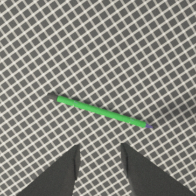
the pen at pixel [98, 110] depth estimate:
18.9 cm
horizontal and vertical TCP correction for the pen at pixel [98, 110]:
0.2 cm left, 2.7 cm up
